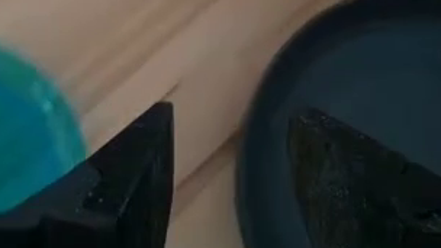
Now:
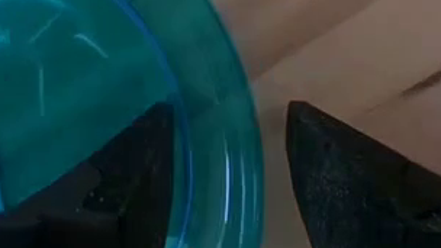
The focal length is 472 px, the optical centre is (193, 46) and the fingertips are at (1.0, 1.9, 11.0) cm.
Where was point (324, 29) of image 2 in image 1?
[114, 86]
